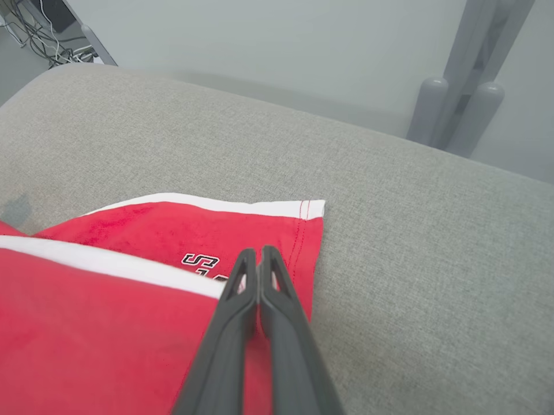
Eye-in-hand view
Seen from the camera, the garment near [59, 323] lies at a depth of 0.158 meters.
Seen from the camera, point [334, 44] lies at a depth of 0.481 meters.
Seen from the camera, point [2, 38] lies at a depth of 1.347 meters.
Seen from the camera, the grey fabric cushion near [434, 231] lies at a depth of 0.216 meters.
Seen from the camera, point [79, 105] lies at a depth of 0.372 meters.
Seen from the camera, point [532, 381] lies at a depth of 0.162 meters.
